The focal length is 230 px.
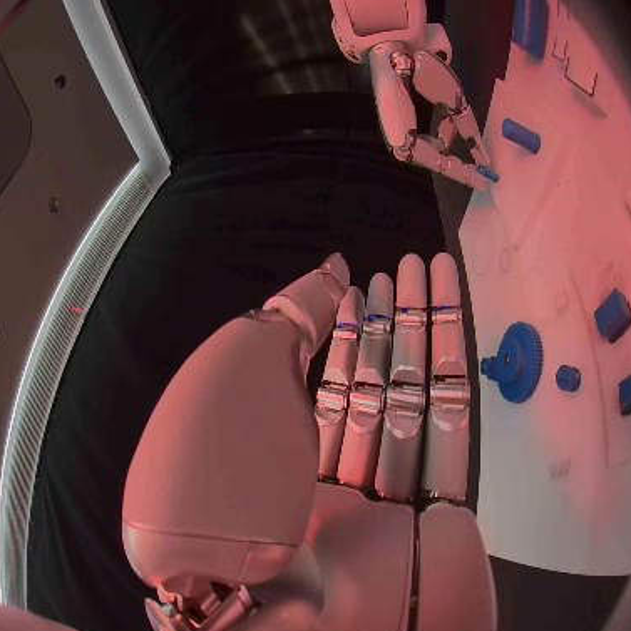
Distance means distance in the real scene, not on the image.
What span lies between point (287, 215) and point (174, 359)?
635 millimetres

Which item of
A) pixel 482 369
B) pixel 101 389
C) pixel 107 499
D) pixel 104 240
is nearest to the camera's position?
pixel 482 369

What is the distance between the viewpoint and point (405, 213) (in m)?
0.88

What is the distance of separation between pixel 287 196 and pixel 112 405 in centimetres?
102.7

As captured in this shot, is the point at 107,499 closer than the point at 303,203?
Yes

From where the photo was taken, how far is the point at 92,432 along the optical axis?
57.1 cm

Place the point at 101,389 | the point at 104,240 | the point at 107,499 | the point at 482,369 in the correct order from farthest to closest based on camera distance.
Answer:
the point at 104,240 → the point at 101,389 → the point at 107,499 → the point at 482,369

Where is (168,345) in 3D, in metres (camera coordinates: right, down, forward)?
(-0.534, 0.077, 0.705)

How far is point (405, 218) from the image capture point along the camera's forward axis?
34.12 inches

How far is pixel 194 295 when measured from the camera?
0.79m

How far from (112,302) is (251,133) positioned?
111.1 centimetres

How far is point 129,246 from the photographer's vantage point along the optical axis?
39.81 inches

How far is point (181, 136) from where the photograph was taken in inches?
47.99

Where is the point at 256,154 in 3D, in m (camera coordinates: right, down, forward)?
(-0.323, -0.766, 1.189)

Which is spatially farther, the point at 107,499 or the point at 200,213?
the point at 200,213

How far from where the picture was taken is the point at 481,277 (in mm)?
284

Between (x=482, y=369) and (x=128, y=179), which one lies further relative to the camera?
(x=128, y=179)

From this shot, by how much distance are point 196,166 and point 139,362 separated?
1.11 meters

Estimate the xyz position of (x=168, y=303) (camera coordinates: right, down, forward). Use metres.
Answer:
(-0.588, -0.051, 0.785)

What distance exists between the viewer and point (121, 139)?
0.96 m

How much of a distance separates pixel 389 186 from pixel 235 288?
0.76 meters

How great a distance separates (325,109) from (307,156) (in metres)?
0.25

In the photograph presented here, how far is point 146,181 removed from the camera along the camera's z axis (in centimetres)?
115.6
